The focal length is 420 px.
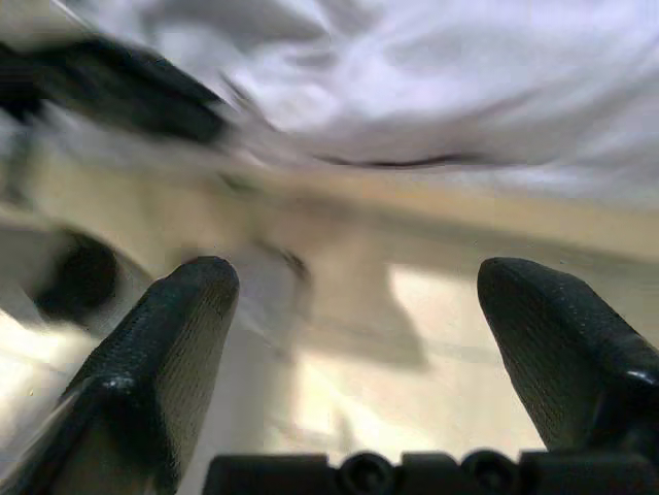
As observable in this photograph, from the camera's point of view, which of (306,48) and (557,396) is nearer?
(557,396)

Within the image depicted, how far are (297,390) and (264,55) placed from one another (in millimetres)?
532

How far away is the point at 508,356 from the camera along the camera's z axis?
3.51 inches

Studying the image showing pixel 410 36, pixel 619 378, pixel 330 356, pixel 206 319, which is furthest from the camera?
pixel 330 356

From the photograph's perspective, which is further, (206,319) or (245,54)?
(245,54)

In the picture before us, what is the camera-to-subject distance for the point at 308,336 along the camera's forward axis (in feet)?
2.254

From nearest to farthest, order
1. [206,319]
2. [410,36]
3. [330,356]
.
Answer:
1. [206,319]
2. [410,36]
3. [330,356]

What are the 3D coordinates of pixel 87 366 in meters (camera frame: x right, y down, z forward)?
(-0.036, 0.018, 0.061)

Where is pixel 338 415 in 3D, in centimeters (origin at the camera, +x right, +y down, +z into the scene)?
(1.3, 27.1, 66.1)

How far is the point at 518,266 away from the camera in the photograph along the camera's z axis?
0.089 m

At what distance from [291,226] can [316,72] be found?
0.477 meters

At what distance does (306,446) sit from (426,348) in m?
0.246

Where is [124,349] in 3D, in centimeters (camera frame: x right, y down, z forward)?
(-3.1, 1.6, 6.3)

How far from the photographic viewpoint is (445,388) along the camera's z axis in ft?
2.132

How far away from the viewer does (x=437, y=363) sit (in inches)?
25.86

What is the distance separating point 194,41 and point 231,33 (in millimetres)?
28

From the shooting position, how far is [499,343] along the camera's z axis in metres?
0.094

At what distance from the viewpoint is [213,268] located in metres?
0.092

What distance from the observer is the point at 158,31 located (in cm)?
28.4

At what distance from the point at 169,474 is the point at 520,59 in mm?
291

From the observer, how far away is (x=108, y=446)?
0.195 feet

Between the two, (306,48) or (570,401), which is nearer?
(570,401)

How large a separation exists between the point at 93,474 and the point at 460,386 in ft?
2.177
